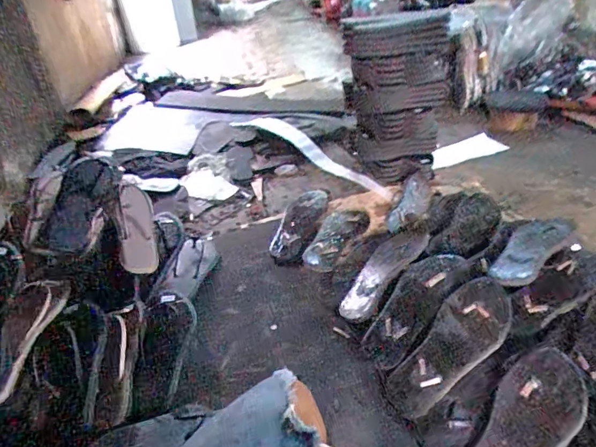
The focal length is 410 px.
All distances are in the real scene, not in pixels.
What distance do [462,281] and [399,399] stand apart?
22.2 cm

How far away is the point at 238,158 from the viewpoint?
1406 millimetres

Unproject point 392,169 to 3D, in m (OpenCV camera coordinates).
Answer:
(0.303, -0.172, 1.326)

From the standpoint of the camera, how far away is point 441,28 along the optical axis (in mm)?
961

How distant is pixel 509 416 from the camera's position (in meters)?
0.549

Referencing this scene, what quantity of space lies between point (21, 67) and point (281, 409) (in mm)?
1666

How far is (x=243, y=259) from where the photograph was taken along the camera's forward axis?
3.194 ft

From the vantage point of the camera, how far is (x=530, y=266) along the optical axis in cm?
67.0

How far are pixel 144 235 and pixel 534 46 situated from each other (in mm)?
1457

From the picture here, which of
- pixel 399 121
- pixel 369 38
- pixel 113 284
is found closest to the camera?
pixel 113 284

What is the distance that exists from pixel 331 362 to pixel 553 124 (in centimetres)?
124.7

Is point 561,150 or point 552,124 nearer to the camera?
point 561,150

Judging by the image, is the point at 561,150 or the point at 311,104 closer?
the point at 561,150

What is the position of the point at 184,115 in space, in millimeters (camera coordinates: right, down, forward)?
(-504, -478, 1833)

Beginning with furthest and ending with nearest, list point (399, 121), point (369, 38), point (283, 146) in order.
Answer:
1. point (283, 146)
2. point (399, 121)
3. point (369, 38)

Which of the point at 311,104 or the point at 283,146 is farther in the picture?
the point at 311,104

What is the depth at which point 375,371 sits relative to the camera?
0.662m

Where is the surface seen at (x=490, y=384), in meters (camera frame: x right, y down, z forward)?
(0.272, 0.227, 0.584)

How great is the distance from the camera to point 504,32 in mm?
1469

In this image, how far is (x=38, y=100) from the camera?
1.626 m

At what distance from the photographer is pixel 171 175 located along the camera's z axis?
1.412m

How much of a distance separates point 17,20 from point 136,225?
40.65 inches

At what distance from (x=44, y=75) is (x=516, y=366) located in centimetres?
177.6
